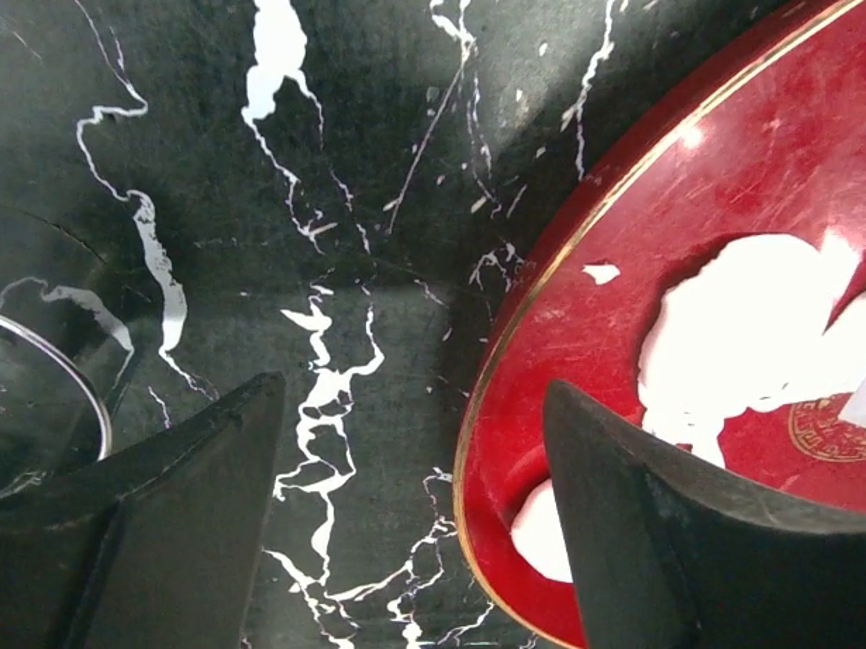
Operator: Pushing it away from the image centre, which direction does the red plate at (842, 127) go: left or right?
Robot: right
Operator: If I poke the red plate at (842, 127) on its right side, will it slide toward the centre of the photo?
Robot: yes
